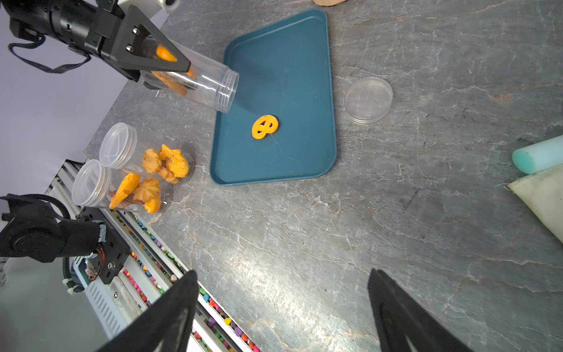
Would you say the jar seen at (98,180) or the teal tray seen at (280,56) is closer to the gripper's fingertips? the jar
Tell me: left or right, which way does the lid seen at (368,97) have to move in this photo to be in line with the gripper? left
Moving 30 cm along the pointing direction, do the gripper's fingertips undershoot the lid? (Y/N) N
